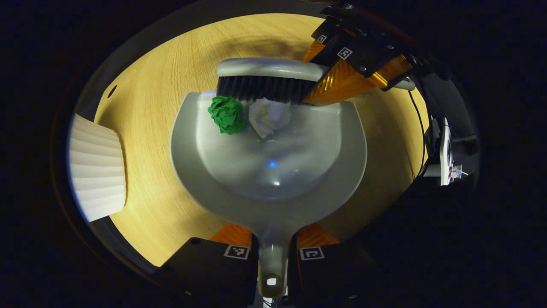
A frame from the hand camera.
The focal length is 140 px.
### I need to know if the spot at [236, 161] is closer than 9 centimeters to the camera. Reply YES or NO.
NO

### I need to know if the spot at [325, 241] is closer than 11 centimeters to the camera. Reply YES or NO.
YES

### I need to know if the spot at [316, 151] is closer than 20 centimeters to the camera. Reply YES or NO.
YES

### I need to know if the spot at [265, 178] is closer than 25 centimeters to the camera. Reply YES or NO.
YES

